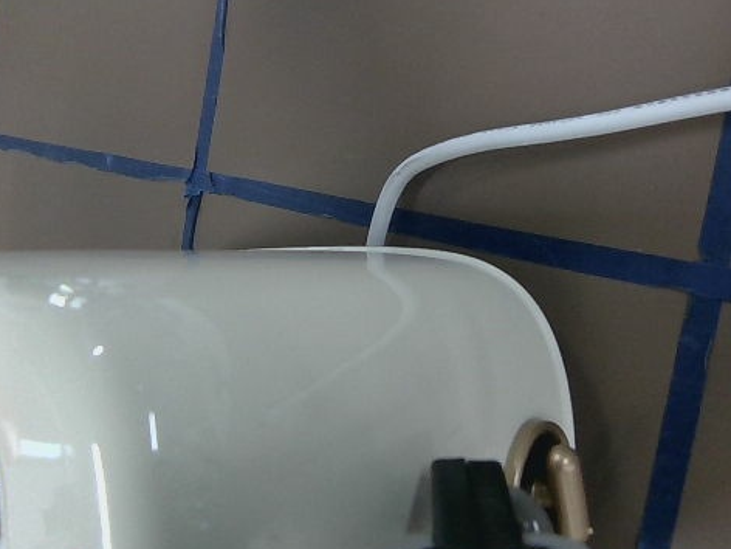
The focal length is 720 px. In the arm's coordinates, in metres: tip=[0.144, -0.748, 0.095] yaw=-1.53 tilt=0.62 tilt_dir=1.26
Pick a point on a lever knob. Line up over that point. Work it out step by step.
Lever knob: at (553, 484)
Where the gripper would land: (543, 475)
Error right in the image ≈ 0.002 m
Error up in the image ≈ -0.002 m
Image right, in the arm's axes = (cos(yaw), sin(yaw)) = (cos(-1.53), sin(-1.53)) = (0.041, -0.999)
Image up, in the arm's axes = (-sin(yaw), cos(yaw)) = (0.999, 0.041)
Move = error right × image right + error up × image up = 0.002 × (0.041, -0.999) + (-0.002) × (0.999, 0.041) = (-0.002, -0.002) m
New position = tip + move = (0.144, -0.748) + (-0.002, -0.002) = (0.142, -0.750) m
Distance to move = √((-0.002)² + (-0.002)²) = 0.003 m
Lined up already (within 0.02 m)? 0.003 < 0.02, so yes
